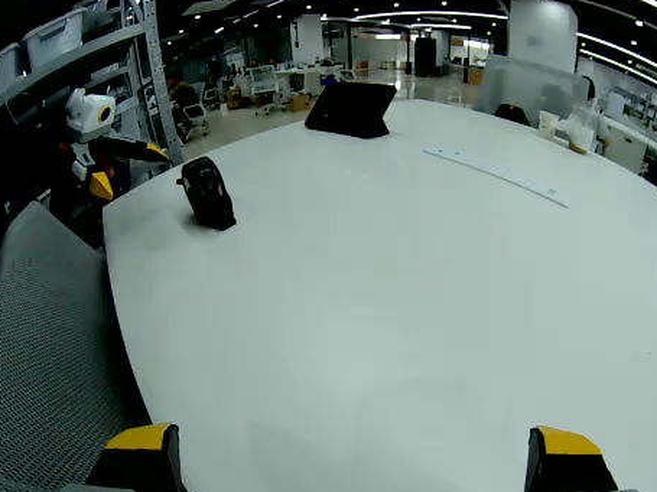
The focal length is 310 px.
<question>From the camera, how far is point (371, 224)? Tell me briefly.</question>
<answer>Relative to the camera, point (371, 224) sits at a depth of 35.4 centimetres.</answer>
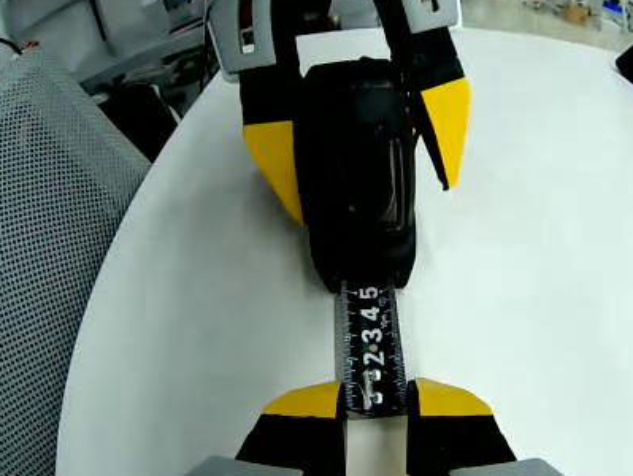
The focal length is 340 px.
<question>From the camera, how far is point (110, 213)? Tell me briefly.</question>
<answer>Relative to the camera, point (110, 213) sits at a depth of 24.9 centimetres.</answer>
